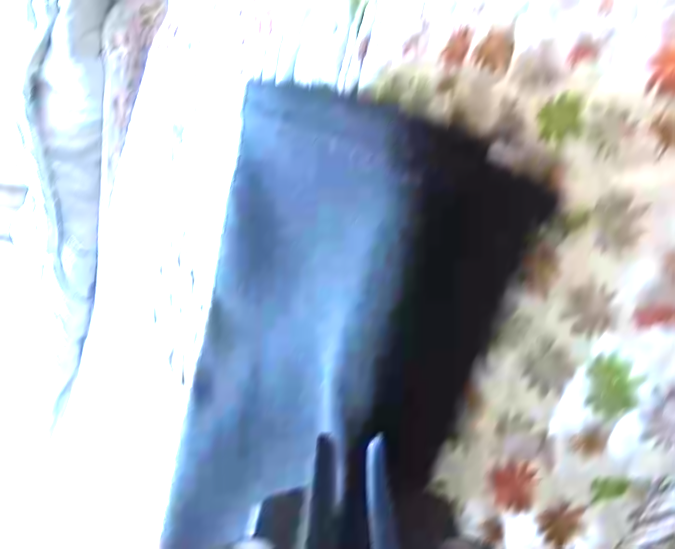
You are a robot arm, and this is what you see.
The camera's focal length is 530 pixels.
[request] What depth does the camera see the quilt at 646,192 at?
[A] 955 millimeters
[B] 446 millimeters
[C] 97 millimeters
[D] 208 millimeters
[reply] C
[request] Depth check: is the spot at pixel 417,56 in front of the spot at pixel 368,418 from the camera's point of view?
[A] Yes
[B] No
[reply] B
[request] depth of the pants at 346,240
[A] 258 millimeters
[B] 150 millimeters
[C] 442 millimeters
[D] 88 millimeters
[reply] B
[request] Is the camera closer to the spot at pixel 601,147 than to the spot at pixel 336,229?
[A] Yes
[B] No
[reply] A
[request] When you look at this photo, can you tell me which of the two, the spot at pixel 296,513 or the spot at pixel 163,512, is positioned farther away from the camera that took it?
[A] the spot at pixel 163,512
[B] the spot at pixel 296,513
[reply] A
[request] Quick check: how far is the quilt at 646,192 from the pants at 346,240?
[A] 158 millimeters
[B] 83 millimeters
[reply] B
